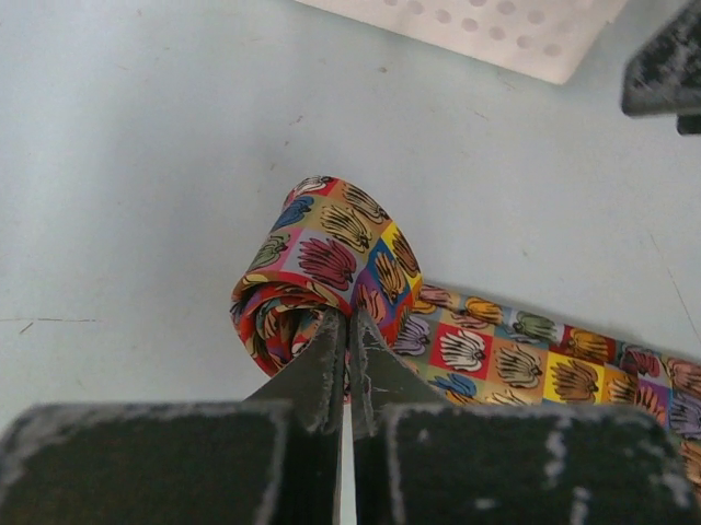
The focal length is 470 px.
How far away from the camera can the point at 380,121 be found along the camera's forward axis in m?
0.247

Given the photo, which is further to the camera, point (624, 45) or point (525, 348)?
point (624, 45)

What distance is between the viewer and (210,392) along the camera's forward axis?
0.630ft

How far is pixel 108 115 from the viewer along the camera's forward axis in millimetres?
243

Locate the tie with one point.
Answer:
(328, 257)

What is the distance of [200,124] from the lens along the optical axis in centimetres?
24.2

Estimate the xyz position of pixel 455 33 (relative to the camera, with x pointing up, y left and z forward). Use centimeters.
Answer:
(12.3, -5.6, 25.0)

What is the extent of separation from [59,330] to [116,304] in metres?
0.025

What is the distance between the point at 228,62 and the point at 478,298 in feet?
0.601

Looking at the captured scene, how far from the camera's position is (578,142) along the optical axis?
24.6 cm

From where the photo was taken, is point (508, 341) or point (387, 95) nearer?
point (508, 341)

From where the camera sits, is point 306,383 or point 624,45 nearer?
point 306,383

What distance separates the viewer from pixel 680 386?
19.3 centimetres

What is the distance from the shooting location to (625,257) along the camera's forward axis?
0.221 metres

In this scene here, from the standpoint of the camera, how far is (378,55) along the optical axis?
264 millimetres

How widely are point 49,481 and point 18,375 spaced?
201 millimetres

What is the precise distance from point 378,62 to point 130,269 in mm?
169

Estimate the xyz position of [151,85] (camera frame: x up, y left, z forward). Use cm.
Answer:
(9.4, 10.6, 25.1)
